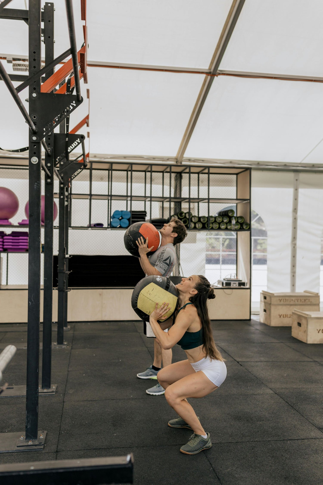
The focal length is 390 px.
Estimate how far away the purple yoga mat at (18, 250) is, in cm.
619.5
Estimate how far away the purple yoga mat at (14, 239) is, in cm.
617.2
